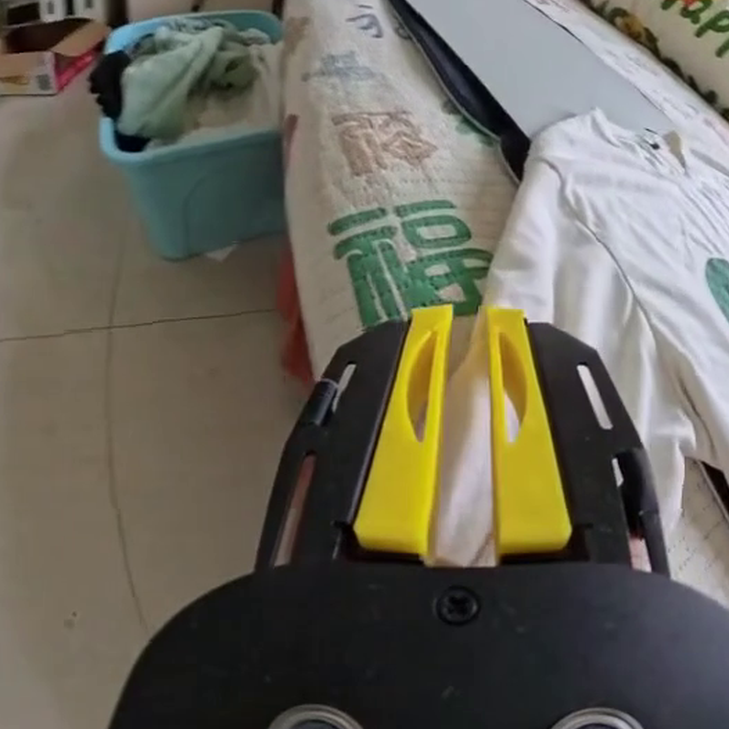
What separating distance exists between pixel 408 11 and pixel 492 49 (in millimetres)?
141

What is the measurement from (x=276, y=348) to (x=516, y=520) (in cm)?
66.6

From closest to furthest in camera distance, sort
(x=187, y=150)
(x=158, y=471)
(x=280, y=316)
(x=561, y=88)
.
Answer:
(x=561, y=88)
(x=187, y=150)
(x=158, y=471)
(x=280, y=316)

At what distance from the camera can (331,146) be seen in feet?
0.911

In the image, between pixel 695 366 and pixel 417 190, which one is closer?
pixel 695 366

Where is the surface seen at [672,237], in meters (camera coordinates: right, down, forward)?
(0.262, -0.104, 0.250)

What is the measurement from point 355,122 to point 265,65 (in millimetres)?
507

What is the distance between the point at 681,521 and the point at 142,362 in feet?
2.462

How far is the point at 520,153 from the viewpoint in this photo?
273mm

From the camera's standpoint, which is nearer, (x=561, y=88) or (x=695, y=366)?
(x=695, y=366)

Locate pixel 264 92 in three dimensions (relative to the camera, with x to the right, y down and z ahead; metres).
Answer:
(-0.207, -0.463, 0.583)

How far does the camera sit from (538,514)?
64 mm

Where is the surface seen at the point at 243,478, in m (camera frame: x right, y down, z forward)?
(-0.196, 0.181, 0.608)

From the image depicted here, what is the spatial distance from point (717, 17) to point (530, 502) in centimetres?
176.9

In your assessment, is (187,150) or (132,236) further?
(132,236)

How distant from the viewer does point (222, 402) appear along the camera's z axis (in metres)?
0.650

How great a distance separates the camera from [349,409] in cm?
9.1

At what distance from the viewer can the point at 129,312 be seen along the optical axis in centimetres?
67.8

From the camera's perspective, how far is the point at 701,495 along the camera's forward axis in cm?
16.8

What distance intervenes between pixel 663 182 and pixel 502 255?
0.918 feet

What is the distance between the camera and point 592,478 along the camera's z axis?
6.5 cm

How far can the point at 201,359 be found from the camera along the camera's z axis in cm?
67.2

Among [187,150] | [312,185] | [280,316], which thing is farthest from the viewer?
[280,316]
